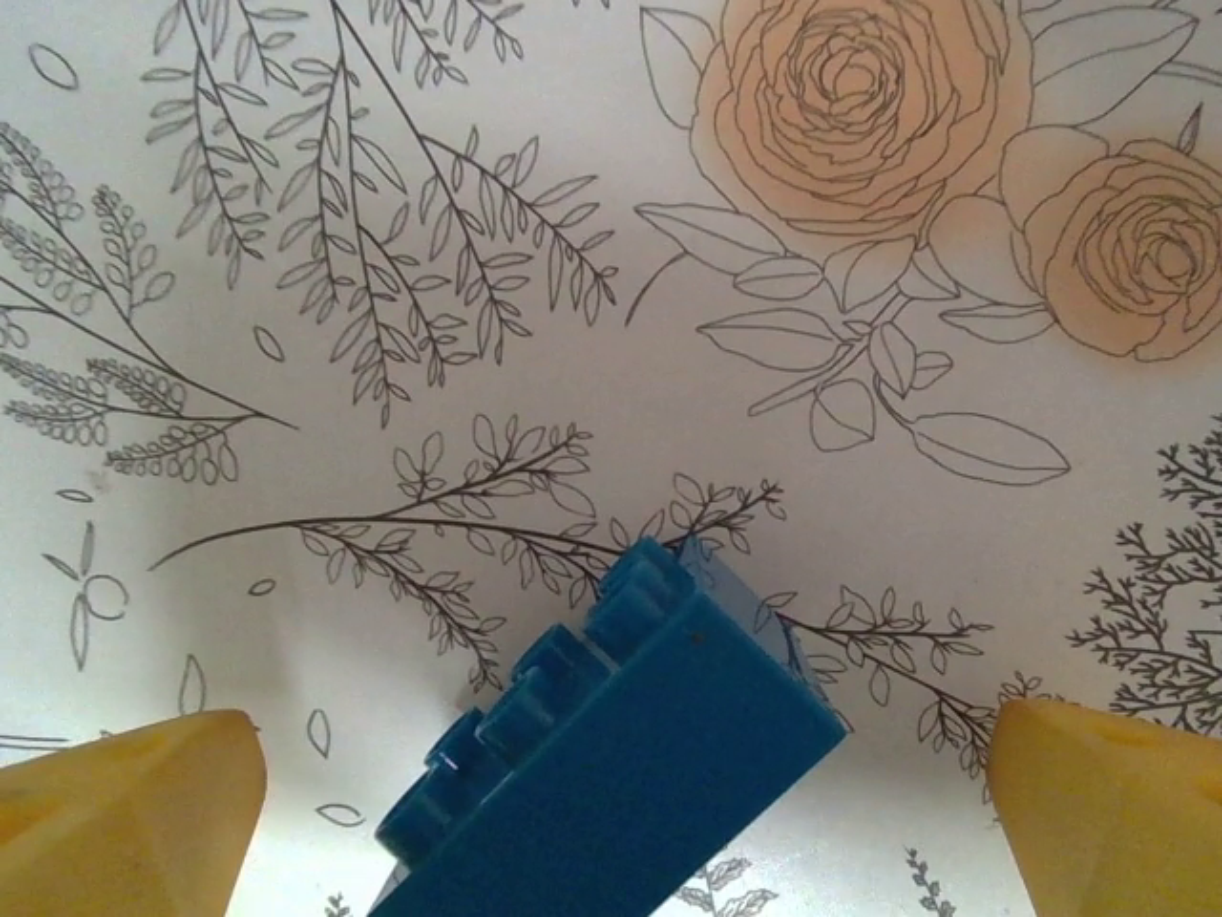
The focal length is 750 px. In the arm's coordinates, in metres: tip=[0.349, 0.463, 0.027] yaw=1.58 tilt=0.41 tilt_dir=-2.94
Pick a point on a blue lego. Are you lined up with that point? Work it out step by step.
Blue lego: pixel (646, 730)
Going straight down, the gripper lands at: (626, 742)
Error right in the picture ≈ 0.004 m
Error up in the picture ≈ 0.011 m
Picture right, in the arm's axes = (cos(yaw), sin(yaw)) = (cos(1.58), sin(1.58)) = (-0.009, 1.000)
Picture up, in the arm's axes = (-sin(yaw), cos(yaw)) = (-1.000, -0.009)
Move = error right × picture right + error up × picture up = 0.004 × (-0.009, 1.000) + 0.011 × (-1.000, -0.009) = (-0.011, 0.004) m
New position = tip + move = (0.349, 0.463) + (-0.011, 0.004) = (0.338, 0.467) m
Distance to move = √((-0.011)² + 0.004²) = 0.012 m
Lined up (within 0.02 m)? 0.012 < 0.02, so yes
